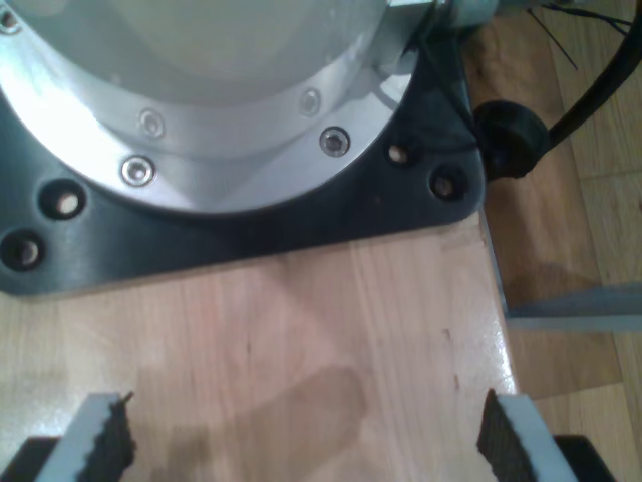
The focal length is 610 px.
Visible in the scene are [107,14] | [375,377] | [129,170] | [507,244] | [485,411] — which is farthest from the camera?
[507,244]

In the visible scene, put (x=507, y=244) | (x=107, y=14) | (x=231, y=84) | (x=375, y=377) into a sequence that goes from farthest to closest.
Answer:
(x=507, y=244), (x=375, y=377), (x=231, y=84), (x=107, y=14)

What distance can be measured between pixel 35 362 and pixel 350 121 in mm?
108

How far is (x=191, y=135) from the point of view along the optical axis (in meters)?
0.116

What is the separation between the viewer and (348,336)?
182mm

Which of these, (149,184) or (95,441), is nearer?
(95,441)

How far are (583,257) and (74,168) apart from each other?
953 millimetres

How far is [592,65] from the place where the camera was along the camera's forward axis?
1.046 m

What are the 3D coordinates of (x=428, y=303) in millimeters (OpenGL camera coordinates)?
(33, -18, -187)

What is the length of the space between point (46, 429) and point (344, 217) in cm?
10.0

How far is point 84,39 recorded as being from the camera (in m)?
0.083

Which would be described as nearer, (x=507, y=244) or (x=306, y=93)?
(x=306, y=93)

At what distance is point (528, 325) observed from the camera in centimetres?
61.5

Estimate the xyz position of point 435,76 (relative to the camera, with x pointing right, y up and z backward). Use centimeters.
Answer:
(3.3, 4.9, -17.7)

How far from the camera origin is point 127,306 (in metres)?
0.175

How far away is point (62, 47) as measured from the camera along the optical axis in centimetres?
8.8

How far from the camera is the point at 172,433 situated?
0.567 feet

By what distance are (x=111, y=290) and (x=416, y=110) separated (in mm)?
100

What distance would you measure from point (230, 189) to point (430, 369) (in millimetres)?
81

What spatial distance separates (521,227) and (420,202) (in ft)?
2.739

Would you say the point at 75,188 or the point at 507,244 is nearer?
the point at 75,188

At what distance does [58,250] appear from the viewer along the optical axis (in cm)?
17.0

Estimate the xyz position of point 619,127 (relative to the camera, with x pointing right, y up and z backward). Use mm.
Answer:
(486, 194, -1011)
